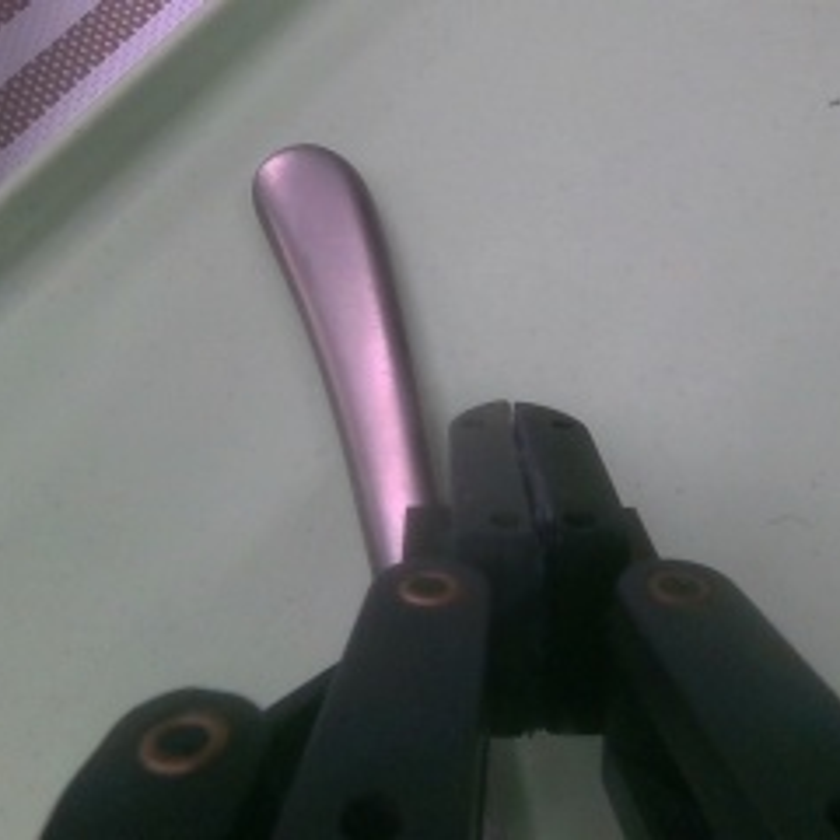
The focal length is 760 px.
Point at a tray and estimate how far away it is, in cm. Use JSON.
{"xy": [778, 229], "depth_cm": 12.7}
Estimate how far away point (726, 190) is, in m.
0.129
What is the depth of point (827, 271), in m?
0.124
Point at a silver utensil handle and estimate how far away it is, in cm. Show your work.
Location: (316, 211)
Opposite edges: (321, 363), (404, 336)
Apparent size = sqrt((404 - 321)^2 + (363 - 336)^2) = 87 px
Real size: about 1.4 cm
Depth = focal length * real size / apparent size = 760 * 1.4 / 87 = 12.2 cm
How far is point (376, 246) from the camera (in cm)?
12.6
